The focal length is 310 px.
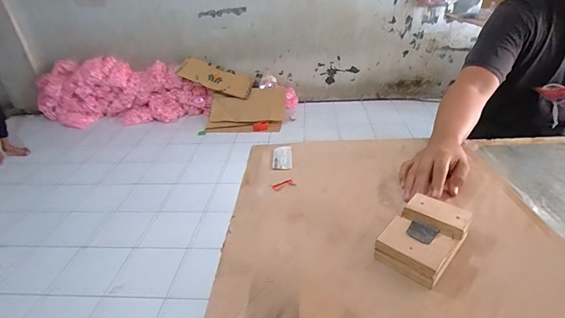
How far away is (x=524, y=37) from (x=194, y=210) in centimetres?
183.5

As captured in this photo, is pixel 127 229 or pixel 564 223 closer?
pixel 564 223

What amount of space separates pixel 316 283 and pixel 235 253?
0.405 feet

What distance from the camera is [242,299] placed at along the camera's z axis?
0.38 metres

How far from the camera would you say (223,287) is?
39.9 cm

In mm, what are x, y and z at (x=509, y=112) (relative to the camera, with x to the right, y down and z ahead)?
(708, -145, 982)

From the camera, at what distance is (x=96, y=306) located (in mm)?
1489

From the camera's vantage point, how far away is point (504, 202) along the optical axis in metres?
0.50

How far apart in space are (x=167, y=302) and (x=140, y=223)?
703mm

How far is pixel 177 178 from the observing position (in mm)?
2353

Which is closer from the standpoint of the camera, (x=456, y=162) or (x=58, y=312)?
(x=456, y=162)

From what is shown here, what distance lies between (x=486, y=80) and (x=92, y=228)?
7.329ft

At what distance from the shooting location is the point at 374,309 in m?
0.35

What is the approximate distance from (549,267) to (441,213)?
13.0 centimetres

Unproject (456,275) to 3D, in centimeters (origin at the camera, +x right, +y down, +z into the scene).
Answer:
(21.2, 14.2, 38.4)

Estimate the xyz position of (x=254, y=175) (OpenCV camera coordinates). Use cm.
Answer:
(-5.4, 3.2, 62.3)

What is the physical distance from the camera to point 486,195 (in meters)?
0.52

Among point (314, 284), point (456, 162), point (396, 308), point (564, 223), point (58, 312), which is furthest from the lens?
point (58, 312)

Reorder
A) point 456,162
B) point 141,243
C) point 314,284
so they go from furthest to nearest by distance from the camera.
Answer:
point 141,243
point 456,162
point 314,284

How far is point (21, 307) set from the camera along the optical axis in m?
1.55

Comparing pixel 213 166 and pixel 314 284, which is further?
pixel 213 166

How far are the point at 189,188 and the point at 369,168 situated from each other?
182.8 cm

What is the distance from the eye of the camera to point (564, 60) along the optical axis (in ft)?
2.95
